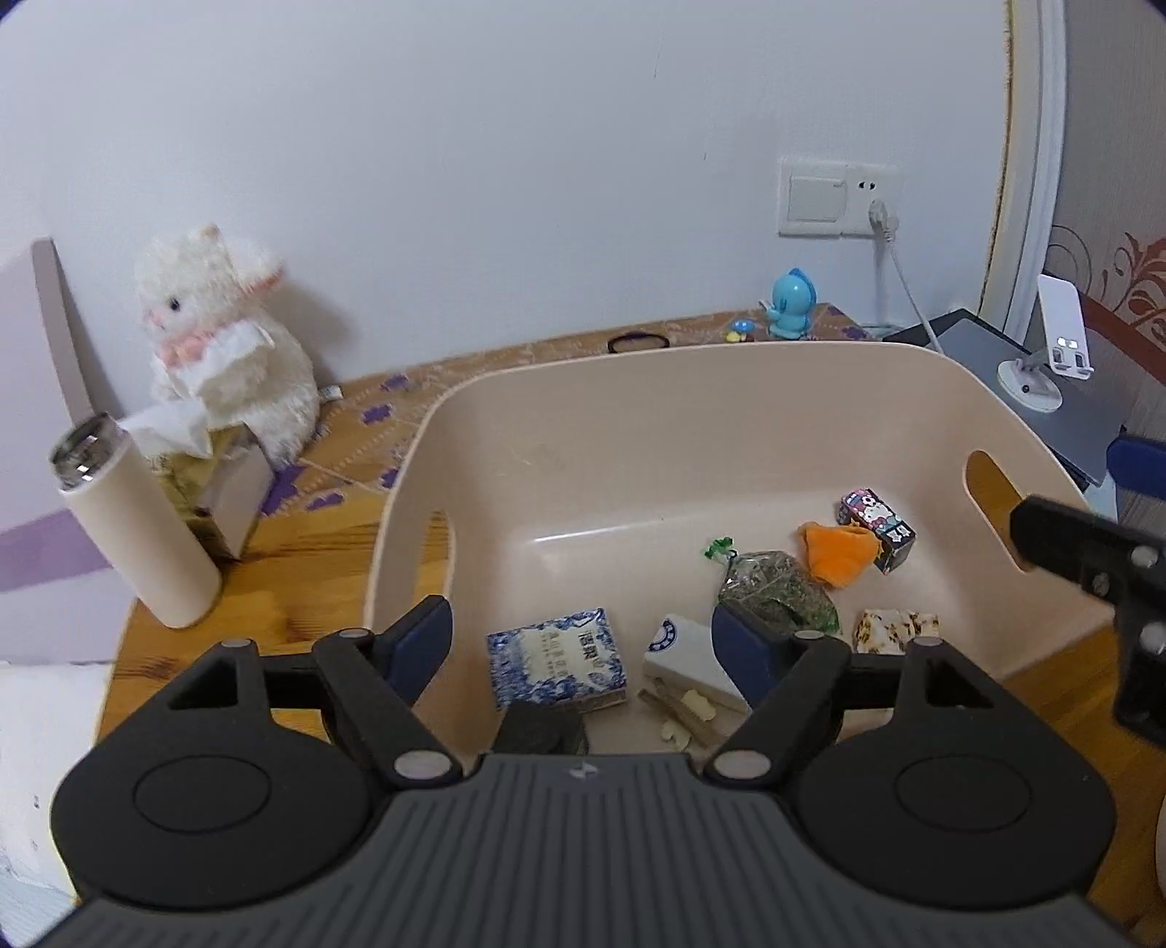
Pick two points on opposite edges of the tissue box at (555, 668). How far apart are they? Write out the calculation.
Actual size ≈ 6.3 cm
Endpoints: (492, 684), (618, 653)
Size in the image = √((618 - 492)² + (684 - 653)²) = 130 px
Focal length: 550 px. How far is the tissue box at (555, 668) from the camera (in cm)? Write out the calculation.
Depth = focal length × actual size / size in the image = 550 × 6.3 / 130 = 26.7 cm
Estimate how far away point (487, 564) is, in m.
0.312
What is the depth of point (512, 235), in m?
0.488
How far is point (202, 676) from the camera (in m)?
0.075
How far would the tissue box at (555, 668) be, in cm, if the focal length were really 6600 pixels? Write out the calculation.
Depth = focal length × actual size / size in the image = 6600 × 6.3 / 130 = 319.8 cm
